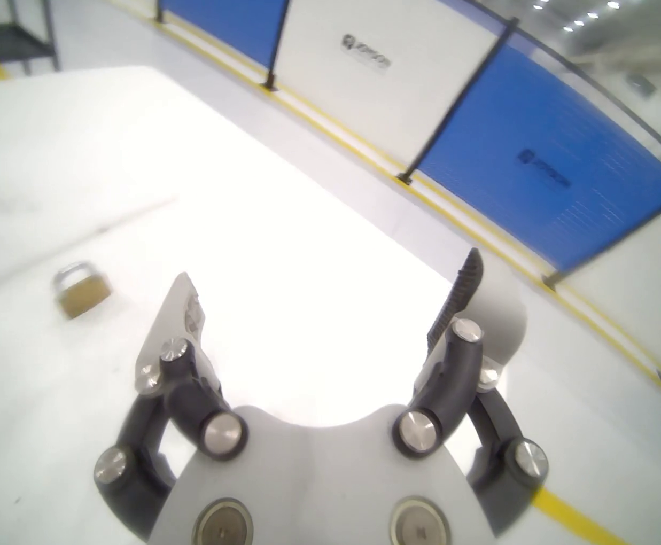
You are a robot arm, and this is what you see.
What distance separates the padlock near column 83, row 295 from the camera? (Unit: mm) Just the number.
238
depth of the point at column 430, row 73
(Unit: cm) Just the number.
162.7
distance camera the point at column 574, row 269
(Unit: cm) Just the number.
190.6
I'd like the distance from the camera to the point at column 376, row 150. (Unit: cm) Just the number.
212.9
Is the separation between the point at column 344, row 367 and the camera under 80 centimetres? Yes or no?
yes
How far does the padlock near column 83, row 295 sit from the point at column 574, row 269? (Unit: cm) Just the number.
270.7
